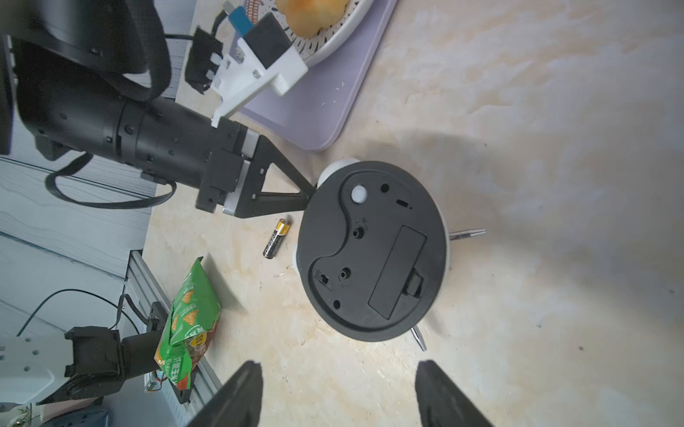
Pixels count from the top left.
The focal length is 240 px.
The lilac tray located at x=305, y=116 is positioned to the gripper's left.
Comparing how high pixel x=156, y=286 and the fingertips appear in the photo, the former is higher.
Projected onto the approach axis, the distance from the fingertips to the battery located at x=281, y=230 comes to 18.4 centimetres.
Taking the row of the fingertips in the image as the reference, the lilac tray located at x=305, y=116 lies above it.
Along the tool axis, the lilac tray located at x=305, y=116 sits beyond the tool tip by 23.6 centimetres.
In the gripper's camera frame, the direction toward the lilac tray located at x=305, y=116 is up.
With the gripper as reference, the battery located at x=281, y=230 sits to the left.
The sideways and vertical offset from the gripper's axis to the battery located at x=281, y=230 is 6.8 centimetres left and 4.0 centimetres down.
